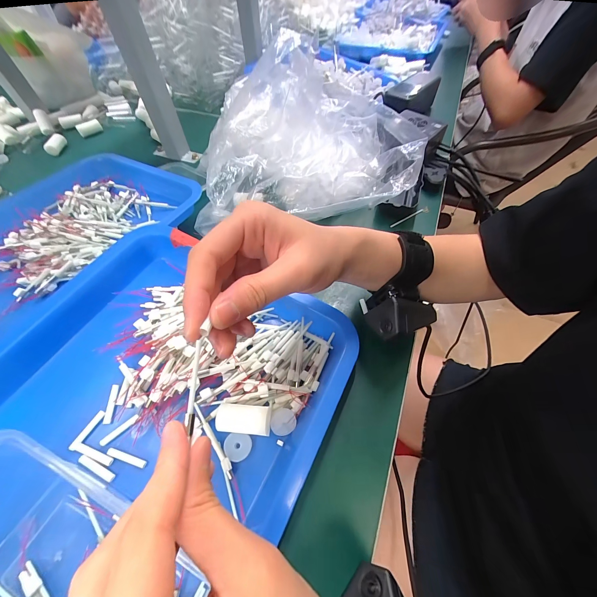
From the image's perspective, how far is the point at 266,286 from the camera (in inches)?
5.54

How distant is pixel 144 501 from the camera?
0.086 m

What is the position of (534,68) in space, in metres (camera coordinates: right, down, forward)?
(0.548, -0.535, 0.607)

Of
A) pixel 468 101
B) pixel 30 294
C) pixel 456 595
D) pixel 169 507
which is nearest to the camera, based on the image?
pixel 169 507

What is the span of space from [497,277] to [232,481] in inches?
11.99

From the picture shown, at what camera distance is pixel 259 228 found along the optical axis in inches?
5.83

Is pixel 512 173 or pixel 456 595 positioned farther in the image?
pixel 512 173

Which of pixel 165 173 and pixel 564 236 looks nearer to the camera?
pixel 564 236

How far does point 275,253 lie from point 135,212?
29.4 cm

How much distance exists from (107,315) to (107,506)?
0.507ft

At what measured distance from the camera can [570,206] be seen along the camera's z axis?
0.214 m

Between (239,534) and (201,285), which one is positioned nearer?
(239,534)

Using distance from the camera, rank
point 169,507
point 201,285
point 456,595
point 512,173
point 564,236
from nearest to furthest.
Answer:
1. point 169,507
2. point 201,285
3. point 564,236
4. point 456,595
5. point 512,173

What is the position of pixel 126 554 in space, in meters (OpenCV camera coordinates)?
(-0.049, 0.073, 0.074)

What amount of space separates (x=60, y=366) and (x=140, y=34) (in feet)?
1.324

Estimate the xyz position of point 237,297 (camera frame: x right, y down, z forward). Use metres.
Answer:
(-0.031, 0.000, 0.134)

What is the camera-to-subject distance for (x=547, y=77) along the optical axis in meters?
0.605

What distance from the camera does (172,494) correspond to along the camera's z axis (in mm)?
90

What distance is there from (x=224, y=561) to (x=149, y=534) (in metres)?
0.028

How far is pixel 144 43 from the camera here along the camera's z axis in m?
0.341

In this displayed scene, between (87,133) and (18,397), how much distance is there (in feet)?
1.709

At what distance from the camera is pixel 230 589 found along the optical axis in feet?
0.269

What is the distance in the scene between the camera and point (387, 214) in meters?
0.349
